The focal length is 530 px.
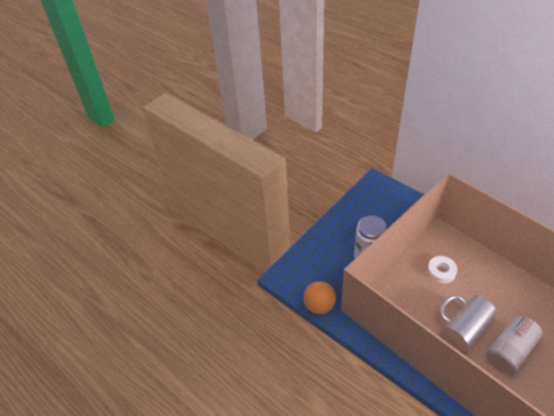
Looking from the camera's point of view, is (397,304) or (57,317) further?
(57,317)

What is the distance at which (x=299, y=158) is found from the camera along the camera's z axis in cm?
287.0

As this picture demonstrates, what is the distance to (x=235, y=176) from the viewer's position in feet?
6.579

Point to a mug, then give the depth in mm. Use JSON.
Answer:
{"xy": [467, 321], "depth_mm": 1149}

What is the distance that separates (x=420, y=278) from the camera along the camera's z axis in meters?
1.307

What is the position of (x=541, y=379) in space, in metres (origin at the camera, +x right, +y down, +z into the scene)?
(0.566, 0.366, 1.125)

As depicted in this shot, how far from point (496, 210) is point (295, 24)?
5.461 ft

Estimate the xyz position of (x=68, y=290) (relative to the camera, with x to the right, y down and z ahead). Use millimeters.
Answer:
(-936, 372, 2376)

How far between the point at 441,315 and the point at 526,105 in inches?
22.12

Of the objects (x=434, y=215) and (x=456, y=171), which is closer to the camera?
(x=434, y=215)

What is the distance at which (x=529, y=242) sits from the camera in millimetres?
1244

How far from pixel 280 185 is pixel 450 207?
2.544ft

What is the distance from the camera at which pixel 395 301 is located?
1.269 meters

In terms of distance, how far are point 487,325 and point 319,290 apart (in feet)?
1.247

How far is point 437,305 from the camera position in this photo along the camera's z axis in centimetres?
125.5

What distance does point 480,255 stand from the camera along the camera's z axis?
1344 millimetres

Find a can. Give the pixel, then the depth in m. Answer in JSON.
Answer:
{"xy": [514, 345], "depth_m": 1.109}

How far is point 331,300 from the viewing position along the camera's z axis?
1221 millimetres
